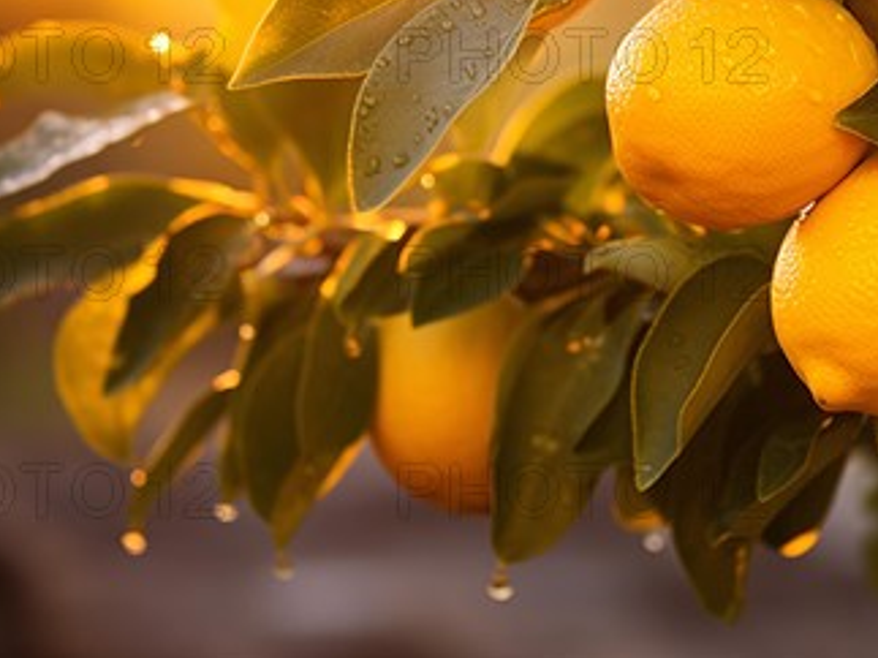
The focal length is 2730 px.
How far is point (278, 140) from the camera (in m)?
0.835
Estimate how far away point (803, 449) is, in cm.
66.9
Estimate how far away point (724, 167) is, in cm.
60.4
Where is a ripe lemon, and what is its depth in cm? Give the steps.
Pixel: (738, 99)
Endpoints: (629, 180), (849, 14)
Apparent size = sqrt((849 - 629)^2 + (180 - 14)^2) = 276 px
Physical size: about 6.1 cm
Depth = focal length * physical size / apparent size = 2730 * 6.1 / 276 = 60.3 cm
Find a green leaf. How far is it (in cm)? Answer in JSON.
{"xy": [72, 237], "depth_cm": 81.4}
